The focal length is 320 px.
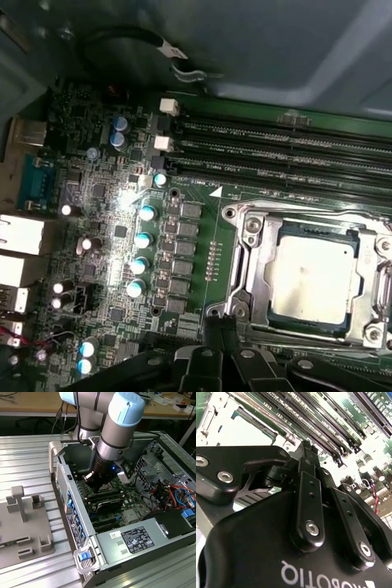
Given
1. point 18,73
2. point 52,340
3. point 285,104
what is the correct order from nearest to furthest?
1. point 18,73
2. point 52,340
3. point 285,104

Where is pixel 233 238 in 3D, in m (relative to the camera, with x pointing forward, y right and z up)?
(0.178, 0.021, -0.023)

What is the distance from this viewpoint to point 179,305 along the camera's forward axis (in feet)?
0.558

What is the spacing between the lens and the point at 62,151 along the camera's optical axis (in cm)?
18.2

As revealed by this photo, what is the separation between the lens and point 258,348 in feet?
0.560

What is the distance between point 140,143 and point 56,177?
0.170 feet

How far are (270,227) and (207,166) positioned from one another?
4.7 cm

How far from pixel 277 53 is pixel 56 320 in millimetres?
177

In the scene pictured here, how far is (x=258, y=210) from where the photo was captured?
0.177 m

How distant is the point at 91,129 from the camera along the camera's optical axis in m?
0.185

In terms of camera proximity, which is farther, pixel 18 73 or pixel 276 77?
pixel 276 77

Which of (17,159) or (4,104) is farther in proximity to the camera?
(17,159)

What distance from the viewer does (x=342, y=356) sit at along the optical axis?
0.560 feet

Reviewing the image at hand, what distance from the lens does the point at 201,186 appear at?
0.593 ft

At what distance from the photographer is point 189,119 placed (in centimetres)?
18.1

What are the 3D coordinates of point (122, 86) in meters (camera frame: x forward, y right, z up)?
(0.185, -0.042, 0.063)

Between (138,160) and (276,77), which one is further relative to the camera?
(138,160)

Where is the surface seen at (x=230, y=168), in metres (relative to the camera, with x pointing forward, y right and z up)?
(0.180, 0.019, 0.015)

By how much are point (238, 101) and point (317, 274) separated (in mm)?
103

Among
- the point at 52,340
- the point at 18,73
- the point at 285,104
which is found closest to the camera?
the point at 18,73

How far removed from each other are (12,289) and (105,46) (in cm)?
13.0

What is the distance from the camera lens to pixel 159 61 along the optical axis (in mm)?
155

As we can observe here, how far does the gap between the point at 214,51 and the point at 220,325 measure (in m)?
0.119
